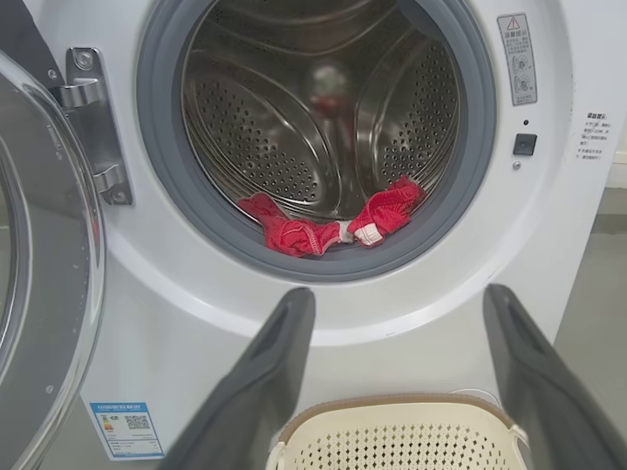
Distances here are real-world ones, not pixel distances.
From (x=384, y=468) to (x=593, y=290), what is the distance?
2.582ft

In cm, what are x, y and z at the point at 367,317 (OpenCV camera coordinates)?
(6.7, 10.4, 52.1)

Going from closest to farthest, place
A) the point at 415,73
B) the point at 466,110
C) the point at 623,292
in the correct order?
the point at 466,110
the point at 415,73
the point at 623,292

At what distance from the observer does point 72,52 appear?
1.337 feet

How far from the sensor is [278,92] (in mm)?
775

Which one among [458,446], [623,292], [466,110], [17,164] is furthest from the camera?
[623,292]

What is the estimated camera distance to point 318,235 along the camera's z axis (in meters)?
0.516

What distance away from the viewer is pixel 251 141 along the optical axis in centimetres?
81.9

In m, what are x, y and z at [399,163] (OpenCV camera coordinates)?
(0.165, -0.136, 0.802)

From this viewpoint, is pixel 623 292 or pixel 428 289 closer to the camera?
pixel 428 289

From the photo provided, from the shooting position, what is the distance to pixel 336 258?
502mm

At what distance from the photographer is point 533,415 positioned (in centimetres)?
6.6

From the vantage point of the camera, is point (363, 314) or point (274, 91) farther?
point (274, 91)

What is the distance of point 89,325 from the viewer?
0.312 m

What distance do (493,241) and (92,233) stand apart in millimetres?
386

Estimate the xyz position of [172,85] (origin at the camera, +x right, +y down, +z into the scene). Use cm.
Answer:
(-12.5, -13.5, 42.2)

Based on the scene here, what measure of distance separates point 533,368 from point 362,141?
74.4 cm

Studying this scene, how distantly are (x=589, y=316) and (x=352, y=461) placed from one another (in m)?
0.700

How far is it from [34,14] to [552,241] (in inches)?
20.70

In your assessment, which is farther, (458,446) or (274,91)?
(274,91)

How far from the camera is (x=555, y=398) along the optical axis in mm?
62

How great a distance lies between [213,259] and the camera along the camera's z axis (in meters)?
0.497

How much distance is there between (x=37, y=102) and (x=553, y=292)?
20.07 inches
